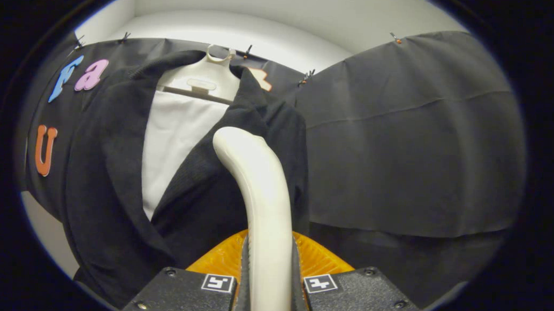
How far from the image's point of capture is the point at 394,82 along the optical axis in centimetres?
36.6

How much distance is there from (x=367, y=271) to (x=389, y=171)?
38.2 centimetres

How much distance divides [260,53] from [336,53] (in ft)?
3.03

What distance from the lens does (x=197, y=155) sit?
0.622 ft

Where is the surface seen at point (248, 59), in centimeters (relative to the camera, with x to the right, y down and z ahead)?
(-15.3, -61.4, 79.9)

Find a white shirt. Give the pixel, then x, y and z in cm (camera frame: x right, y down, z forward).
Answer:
(170, 143), at (-13.8, -1.9, 19.3)

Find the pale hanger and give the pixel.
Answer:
(205, 76)

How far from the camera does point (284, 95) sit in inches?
35.10

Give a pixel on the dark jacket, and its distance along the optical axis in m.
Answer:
(205,202), 0.192 m

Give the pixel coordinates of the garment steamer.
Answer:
(260, 196)

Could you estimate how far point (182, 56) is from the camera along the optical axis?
0.702 ft

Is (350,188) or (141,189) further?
(350,188)

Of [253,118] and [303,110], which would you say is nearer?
[253,118]

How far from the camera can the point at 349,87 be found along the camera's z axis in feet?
1.80

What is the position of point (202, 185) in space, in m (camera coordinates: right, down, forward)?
(-0.089, 0.040, 0.190)

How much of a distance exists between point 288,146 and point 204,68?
21.7cm

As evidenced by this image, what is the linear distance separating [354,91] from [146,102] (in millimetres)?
595

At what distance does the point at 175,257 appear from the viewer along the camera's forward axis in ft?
0.50

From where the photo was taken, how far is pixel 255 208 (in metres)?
0.11

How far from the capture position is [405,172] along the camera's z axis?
0.32 m
